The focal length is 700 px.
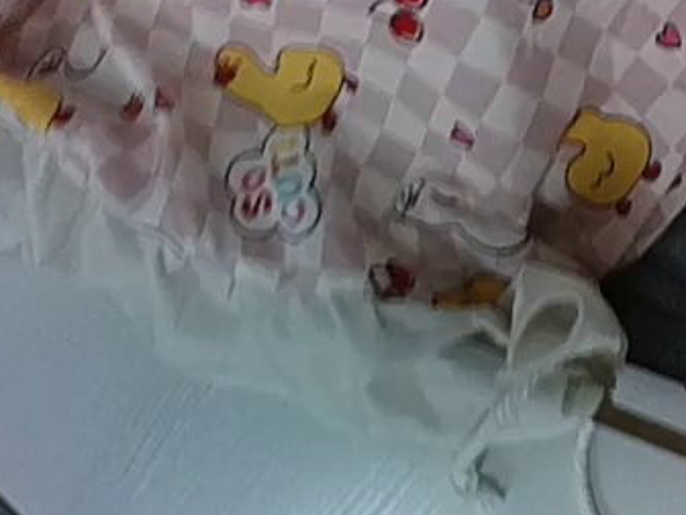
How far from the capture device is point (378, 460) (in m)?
0.33

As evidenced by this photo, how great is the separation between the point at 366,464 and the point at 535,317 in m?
0.14

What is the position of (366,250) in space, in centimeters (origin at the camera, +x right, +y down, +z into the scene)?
(0.8, -0.2, 23.5)

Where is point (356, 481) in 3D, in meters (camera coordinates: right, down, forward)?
(0.006, 0.109, 0.332)

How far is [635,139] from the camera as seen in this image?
222 millimetres

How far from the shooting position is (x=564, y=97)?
218mm

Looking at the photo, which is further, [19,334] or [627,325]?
[19,334]

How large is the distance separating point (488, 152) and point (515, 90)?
0.074ft

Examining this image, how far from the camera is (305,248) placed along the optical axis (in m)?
0.23

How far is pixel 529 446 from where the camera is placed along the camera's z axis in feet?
1.05

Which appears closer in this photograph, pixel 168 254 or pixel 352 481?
pixel 168 254

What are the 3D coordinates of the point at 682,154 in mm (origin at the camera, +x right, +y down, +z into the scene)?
(116, -38, 221)

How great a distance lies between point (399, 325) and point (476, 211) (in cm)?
4.7

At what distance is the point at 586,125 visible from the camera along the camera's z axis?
22.3cm

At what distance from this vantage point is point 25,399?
1.207 ft

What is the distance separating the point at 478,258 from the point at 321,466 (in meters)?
0.15

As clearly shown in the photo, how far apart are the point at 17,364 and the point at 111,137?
0.20m

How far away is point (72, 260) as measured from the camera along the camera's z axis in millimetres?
265

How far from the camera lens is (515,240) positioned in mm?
239

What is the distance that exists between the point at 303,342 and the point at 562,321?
3.55 inches

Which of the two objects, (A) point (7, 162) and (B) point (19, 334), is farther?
(B) point (19, 334)
